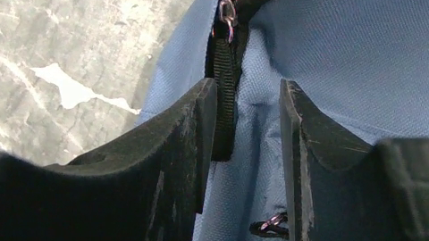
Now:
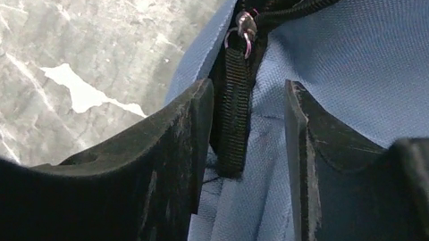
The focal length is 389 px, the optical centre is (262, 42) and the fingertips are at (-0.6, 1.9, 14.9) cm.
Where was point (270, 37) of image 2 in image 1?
[250, 25]
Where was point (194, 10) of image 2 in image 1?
[174, 9]
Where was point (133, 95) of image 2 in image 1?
[119, 90]
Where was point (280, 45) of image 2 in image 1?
[259, 32]
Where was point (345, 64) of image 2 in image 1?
[318, 50]
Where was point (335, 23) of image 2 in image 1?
[304, 6]
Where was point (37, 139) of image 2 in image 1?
[28, 135]
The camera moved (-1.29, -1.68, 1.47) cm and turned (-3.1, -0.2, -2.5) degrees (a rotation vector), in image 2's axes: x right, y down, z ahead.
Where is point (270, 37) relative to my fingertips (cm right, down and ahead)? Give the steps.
Same point in image 1: (250, 25)
Lens distortion: small
With the camera's turn undone = (250, 25) rotated by (3.1, 0.2, 2.5) degrees = (253, 3)
Parallax in y = 3 − 37 = -34 px
Pixels from centre = 3 − 42 = -39 px
Depth = (focal length × move down − pixels from centre × move ahead) ÷ parallax = (389 × (-1.68) − (-39) × 1.47) ÷ (-34) = (-653.52 − (-57.33)) ÷ (-34) = -596.19 ÷ (-34) = 17.5 cm
Right of the camera = (x − centre x) × depth ÷ focal length = (270 − 262) × 17.5 ÷ 389 = 0.4 cm
Down from the camera = (y − centre y) × depth ÷ focal length = (37 − 42) × 17.5 ÷ 389 = -0.2 cm
From the fingertips = (right, down, depth) − fingertips = (0.4, -0.2, 17.5) − (-0.6, 1.9, 14.9) = (1.0, -2.1, 2.6) cm
Between the fingers? no
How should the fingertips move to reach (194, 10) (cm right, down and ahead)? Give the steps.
Same point in image 1: (174, 9)
Lens distortion: small
With the camera's turn undone = (174, 9) rotated by (3.1, 0.2, 2.5) degrees = (177, -16)
Parallax in y = -16 − 10 = -26 px
Pixels from centre = -16 − 42 = -58 px
Depth = (focal length × move down − pixels from centre × move ahead) ÷ parallax = (389 × (-1.68) − (-58) × 1.47) ÷ (-26) = (-653.52 − (-85.26)) ÷ (-26) = -568.26 ÷ (-26) = 21.9 cm
Right of the camera = (x − centre x) × depth ÷ focal length = (194 − 262) × 21.9 ÷ 389 = -3.8 cm
Down from the camera = (y − centre y) × depth ÷ focal length = (10 − 42) × 21.9 ÷ 389 = -1.8 cm
From the fingertips = (right, down, depth) − fingertips = (-3.8, -1.8, 21.9) − (-0.6, 1.9, 14.9) = (-3.2, -3.7, 7.0) cm
Between the fingers? no
